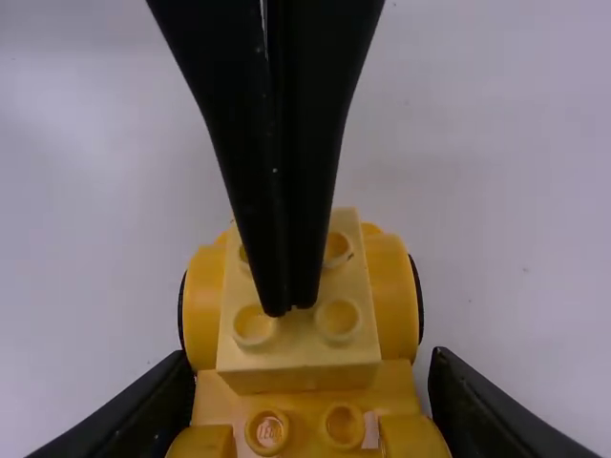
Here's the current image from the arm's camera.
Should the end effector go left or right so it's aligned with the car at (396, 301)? right
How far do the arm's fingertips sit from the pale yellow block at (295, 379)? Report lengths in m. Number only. 0.02
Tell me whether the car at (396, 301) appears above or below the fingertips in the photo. above
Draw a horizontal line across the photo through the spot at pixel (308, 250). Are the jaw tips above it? no
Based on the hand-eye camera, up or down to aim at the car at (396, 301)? up
